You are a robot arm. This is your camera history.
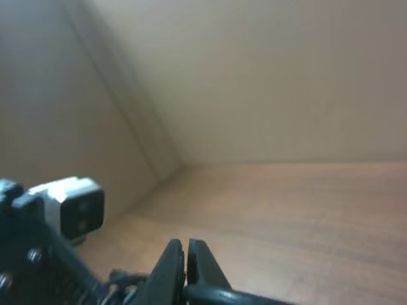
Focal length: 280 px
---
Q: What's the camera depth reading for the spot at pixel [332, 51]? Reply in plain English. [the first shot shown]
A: The spot at pixel [332, 51] is at a depth of 0.477 meters.
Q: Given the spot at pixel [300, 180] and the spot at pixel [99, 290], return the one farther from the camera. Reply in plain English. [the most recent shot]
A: For the spot at pixel [300, 180] versus the spot at pixel [99, 290], the deeper object is the spot at pixel [300, 180].
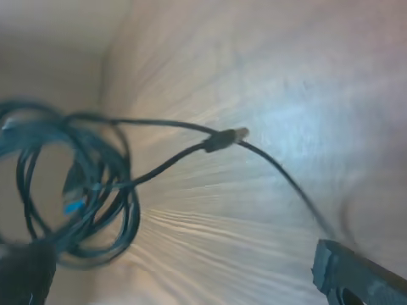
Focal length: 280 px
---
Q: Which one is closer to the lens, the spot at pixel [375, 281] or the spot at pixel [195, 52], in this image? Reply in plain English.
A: Of the spot at pixel [375, 281] and the spot at pixel [195, 52], the shallower in depth is the spot at pixel [375, 281].
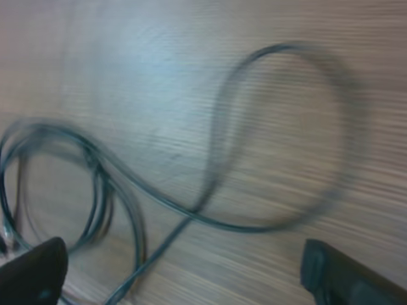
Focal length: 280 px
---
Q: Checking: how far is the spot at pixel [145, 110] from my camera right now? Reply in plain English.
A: Looking through the camera, the spot at pixel [145, 110] is about 0.197 meters away.
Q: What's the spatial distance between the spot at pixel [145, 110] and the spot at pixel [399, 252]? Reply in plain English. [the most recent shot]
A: Measured in 3D, the distance from the spot at pixel [145, 110] to the spot at pixel [399, 252] is 0.170 meters.
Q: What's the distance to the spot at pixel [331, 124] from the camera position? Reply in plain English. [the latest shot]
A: Measured from the camera, the spot at pixel [331, 124] is 0.149 meters away.
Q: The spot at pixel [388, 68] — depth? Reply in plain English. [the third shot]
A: Judging by eye, the spot at pixel [388, 68] is 0.137 meters from the camera.
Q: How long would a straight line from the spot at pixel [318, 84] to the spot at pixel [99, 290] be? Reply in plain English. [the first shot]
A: The 3D distance between the spot at pixel [318, 84] and the spot at pixel [99, 290] comes to 0.506 meters.
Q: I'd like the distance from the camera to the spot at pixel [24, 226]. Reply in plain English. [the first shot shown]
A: The spot at pixel [24, 226] is at a depth of 0.159 meters.
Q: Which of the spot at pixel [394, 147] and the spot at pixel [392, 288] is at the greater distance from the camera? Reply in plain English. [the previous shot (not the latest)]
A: In terms of distance to the camera, between the spot at pixel [394, 147] and the spot at pixel [392, 288] the larger belongs to the spot at pixel [394, 147].
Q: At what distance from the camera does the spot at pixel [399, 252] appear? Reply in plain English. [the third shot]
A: The distance between the lens and the spot at pixel [399, 252] is 0.140 meters.
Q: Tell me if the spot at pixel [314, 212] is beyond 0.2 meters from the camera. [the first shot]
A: Yes
